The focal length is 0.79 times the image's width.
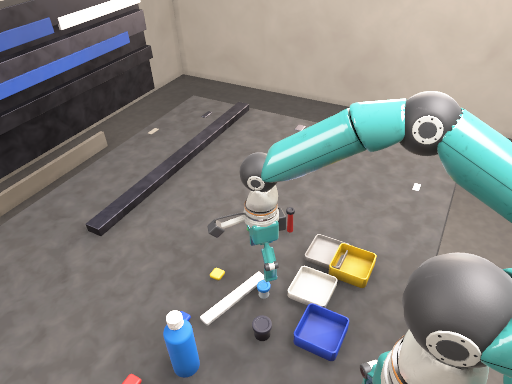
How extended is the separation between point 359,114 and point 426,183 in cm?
74.0

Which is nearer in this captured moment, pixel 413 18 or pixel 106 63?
pixel 106 63

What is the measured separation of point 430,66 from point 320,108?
2.879 feet

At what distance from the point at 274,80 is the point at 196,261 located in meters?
2.842

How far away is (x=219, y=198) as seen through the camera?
3.987ft

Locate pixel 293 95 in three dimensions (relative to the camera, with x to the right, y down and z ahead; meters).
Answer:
(0.330, -0.849, 3.589)

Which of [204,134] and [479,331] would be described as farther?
[204,134]

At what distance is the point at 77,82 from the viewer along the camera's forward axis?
4.980 feet

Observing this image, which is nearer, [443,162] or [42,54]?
[443,162]

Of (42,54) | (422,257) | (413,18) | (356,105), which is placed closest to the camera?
(356,105)

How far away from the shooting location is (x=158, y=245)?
1069 millimetres

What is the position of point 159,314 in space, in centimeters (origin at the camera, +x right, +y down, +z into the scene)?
(-21.3, 27.1, 90.1)

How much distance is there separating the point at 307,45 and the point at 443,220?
8.193 ft

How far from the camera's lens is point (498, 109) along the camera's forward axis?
2.851m

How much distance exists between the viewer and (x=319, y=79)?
3383 mm

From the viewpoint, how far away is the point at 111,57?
1658mm

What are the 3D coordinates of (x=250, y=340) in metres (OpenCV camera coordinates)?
(-0.011, 0.307, 0.844)

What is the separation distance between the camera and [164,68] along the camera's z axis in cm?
380.3

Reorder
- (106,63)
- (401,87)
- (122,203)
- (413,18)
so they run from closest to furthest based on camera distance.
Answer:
(122,203)
(106,63)
(413,18)
(401,87)

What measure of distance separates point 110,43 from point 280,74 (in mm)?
2149

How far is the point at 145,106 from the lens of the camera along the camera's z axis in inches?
138.66

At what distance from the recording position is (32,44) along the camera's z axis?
1.354 metres

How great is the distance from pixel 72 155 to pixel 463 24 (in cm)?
273.7
